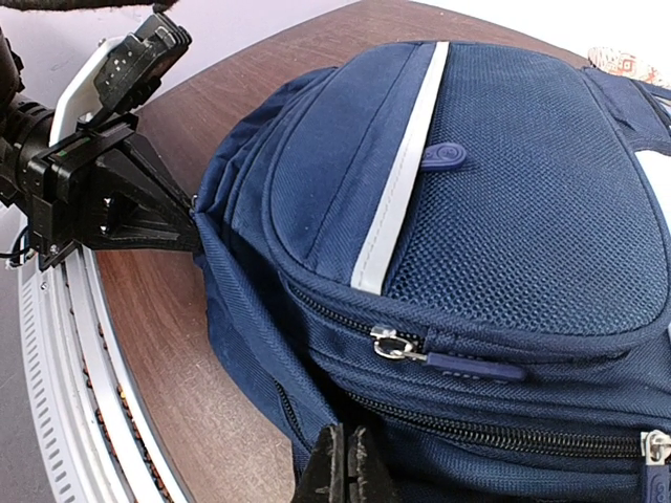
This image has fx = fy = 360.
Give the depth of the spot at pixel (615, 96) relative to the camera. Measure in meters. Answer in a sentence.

Seen from the camera, the spot at pixel (615, 96) lies at a depth of 0.16 m.

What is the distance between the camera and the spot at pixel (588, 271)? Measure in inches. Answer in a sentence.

The camera sees the spot at pixel (588, 271) at a depth of 4 in.

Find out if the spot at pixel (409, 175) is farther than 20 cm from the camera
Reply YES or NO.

NO.

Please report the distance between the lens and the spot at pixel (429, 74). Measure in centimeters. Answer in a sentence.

From the lens, the spot at pixel (429, 74) is about 18 cm away.

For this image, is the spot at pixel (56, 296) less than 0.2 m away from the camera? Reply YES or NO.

NO.

